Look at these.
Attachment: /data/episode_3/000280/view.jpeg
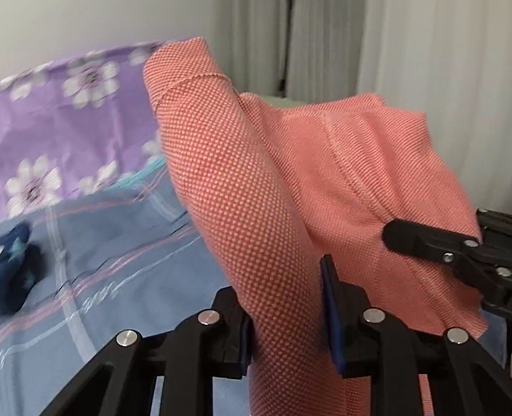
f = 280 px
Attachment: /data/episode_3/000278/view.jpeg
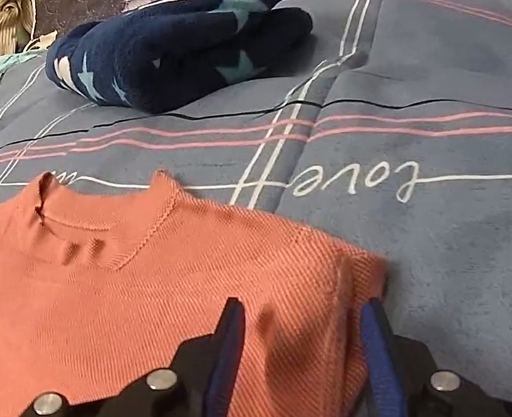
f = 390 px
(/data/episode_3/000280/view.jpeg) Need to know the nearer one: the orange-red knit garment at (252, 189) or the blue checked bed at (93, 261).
Of the orange-red knit garment at (252, 189) and the blue checked bed at (93, 261), the shallower in depth is the orange-red knit garment.

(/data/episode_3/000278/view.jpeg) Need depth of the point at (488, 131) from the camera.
From where the picture was taken, the point at (488, 131) is about 183 millimeters away.

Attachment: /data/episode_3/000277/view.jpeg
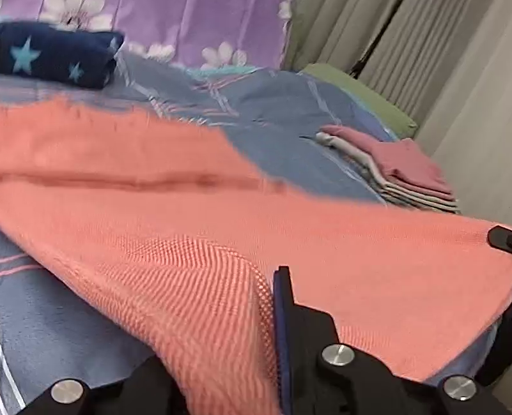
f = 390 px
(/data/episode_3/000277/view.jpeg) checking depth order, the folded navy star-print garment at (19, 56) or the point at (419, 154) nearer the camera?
Weighing the folded navy star-print garment at (19, 56) against the point at (419, 154) for camera distance, the nearer is the folded navy star-print garment at (19, 56).

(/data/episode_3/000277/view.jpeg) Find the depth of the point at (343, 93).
Measured from the camera, the point at (343, 93) is 1216 millimeters away.

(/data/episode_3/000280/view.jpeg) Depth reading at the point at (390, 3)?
From the lens, the point at (390, 3) is about 719 millimeters away.

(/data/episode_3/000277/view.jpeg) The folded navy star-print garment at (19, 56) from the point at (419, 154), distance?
The distance separating the folded navy star-print garment at (19, 56) and the point at (419, 154) is roughly 804 millimeters.

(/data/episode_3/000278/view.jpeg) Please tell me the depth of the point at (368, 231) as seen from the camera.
The point at (368, 231) is at a depth of 168 millimeters.

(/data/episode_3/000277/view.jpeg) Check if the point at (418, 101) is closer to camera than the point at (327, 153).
No

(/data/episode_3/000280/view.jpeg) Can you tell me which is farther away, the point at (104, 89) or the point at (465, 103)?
Between the point at (104, 89) and the point at (465, 103), the greater distance from the camera belongs to the point at (104, 89).

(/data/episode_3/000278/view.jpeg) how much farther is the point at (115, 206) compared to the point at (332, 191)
From the viewpoint, the point at (115, 206) is farther than the point at (332, 191) by approximately 43 millimeters.

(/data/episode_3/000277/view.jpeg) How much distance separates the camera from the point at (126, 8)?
From the look of it, the point at (126, 8) is 1098 millimeters from the camera.

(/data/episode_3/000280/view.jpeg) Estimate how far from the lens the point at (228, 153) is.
Seen from the camera, the point at (228, 153) lies at a depth of 95 millimeters.

